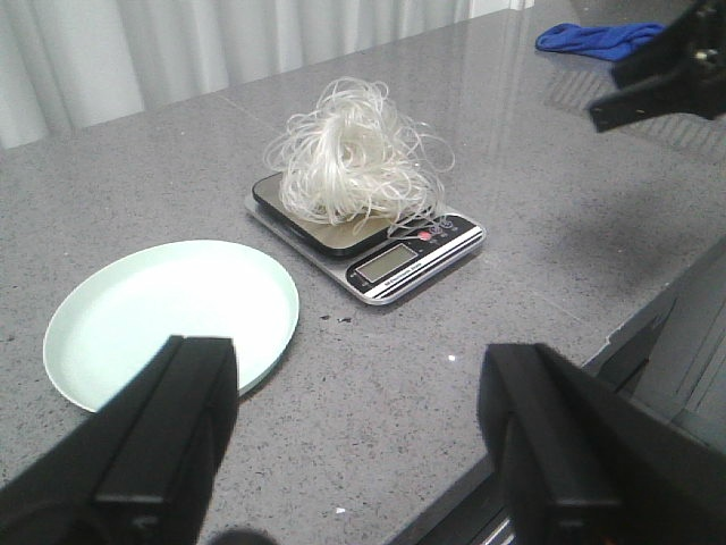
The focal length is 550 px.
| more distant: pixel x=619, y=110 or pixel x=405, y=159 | pixel x=405, y=159 |
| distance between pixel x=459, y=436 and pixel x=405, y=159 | 25 cm |
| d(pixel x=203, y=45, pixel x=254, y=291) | 47 cm |
